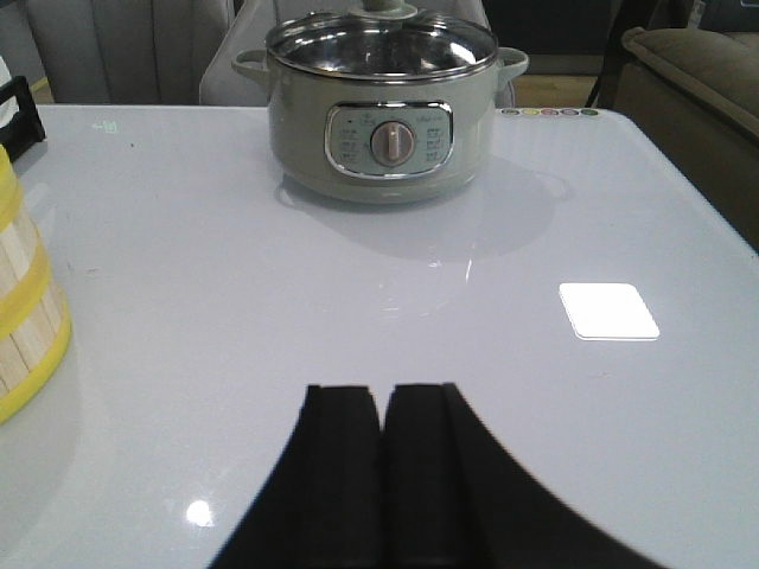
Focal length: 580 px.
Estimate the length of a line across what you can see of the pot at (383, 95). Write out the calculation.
Real span: about 27.1 cm
Opposite edges: (234, 62), (489, 133)
Span in the image = sqrt((489 - 234)^2 + (133 - 62)^2) = 265 px
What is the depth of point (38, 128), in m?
0.717
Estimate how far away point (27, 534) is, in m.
0.322
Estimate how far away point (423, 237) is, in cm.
56.7
